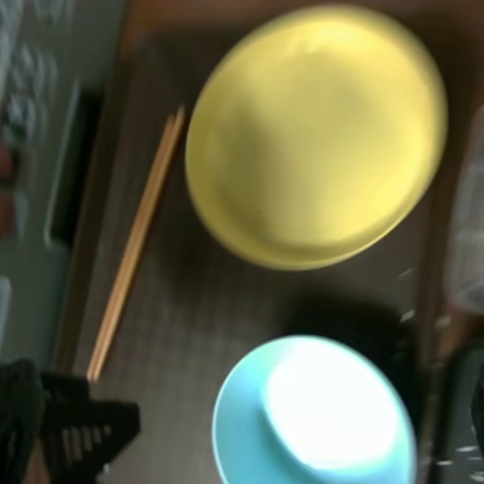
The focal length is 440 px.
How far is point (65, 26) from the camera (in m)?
0.369
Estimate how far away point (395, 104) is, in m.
0.300
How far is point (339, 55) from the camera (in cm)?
32.3
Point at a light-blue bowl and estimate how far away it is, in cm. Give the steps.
Position in the image: (257, 461)
Edges: (214, 410), (405, 410)
Size in pixels = 405 − 214 = 191 px
Actual size ≈ 11.6 cm
Distance = focal length × actual size ÷ size in pixels = 440 × 11.6 ÷ 191 = 26.7 cm
